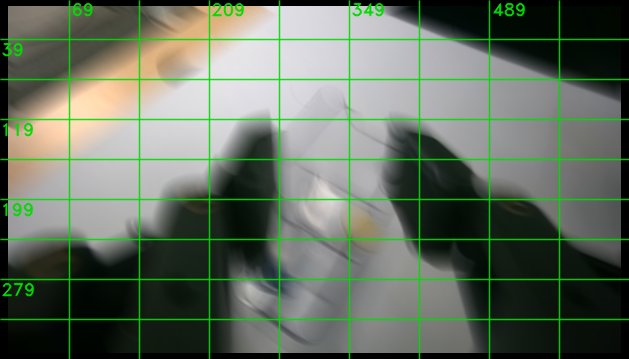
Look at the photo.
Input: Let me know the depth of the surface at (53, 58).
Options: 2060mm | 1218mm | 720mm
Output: 1218mm
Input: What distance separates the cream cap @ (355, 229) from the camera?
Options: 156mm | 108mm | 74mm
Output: 108mm
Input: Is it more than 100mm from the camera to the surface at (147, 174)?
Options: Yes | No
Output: Yes
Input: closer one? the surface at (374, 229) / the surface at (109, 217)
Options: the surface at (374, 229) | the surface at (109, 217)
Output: the surface at (374, 229)
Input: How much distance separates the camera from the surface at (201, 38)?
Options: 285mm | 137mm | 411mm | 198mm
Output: 411mm
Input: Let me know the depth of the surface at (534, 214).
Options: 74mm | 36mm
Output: 74mm
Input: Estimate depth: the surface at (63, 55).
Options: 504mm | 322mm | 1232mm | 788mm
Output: 1232mm
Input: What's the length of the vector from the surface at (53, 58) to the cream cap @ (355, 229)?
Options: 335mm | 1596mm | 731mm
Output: 1596mm
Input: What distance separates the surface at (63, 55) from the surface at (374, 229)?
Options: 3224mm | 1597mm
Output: 1597mm
